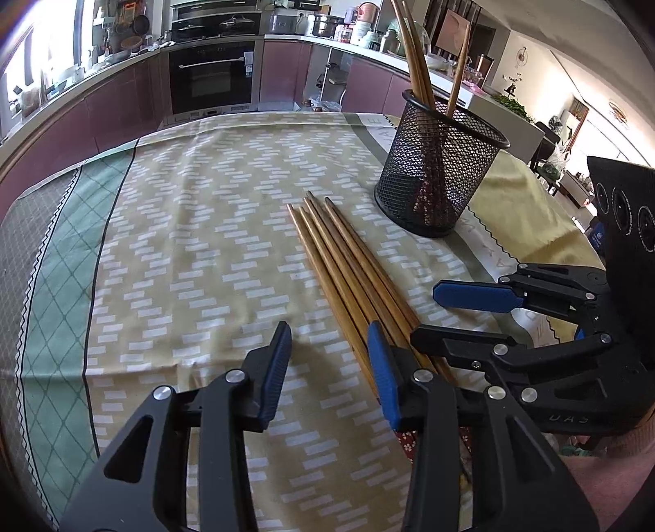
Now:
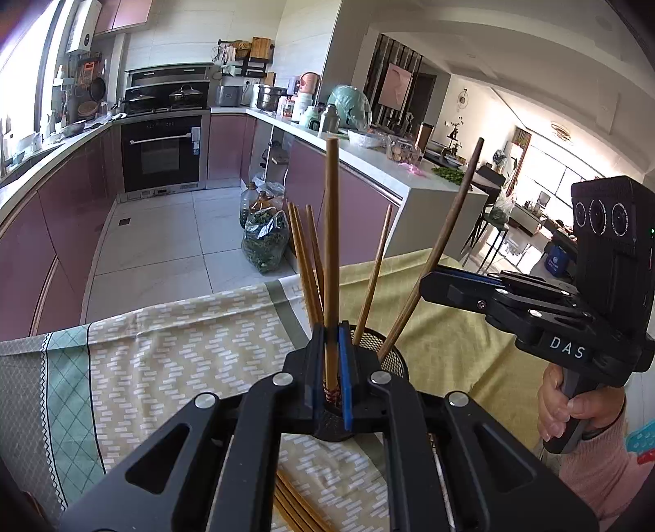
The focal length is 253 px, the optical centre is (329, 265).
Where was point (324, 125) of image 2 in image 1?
[384, 46]
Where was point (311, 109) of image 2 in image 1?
[371, 33]
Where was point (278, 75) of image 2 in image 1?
[334, 9]
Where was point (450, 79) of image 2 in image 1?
[509, 35]
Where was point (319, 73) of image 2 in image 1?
[378, 5]
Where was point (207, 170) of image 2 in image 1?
[259, 93]
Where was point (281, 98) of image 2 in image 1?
[338, 26]
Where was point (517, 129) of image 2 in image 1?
[574, 100]
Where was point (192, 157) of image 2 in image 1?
[244, 80]
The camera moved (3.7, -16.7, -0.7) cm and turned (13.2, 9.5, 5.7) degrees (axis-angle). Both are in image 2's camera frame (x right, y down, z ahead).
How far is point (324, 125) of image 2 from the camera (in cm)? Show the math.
Match in image 1: (384, 46)
Lens distortion: too large to triangulate
Depth by eye ~ 121.0 cm
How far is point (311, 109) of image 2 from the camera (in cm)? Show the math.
Match in image 1: (371, 33)
Lens distortion: too large to triangulate
Depth by eye ~ 129.0 cm
